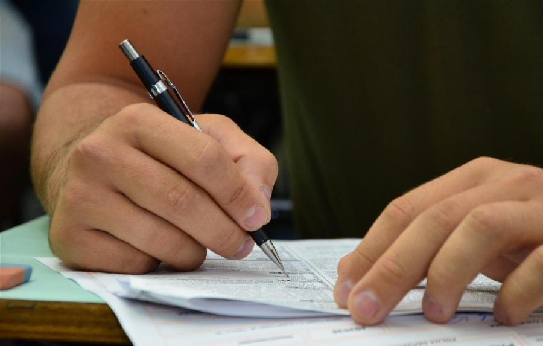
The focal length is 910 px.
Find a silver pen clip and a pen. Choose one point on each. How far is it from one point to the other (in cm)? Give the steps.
Silver pen clip: at (180, 98), depth: about 43.4 cm
Pen: at (186, 116), depth: about 42.4 cm
Gap in the image plane: about 1.0 cm
Depth gap = 43.4 - 42.4 = 1.0 cm
Straight-line distance = sqrt(gap in the image plane^2 + depth gap^2) = sqrt(1.0^2 + 1.0^2) = 1.4 cm
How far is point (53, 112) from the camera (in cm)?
54.1
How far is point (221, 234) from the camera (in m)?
0.40
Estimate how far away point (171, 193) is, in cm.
39.0
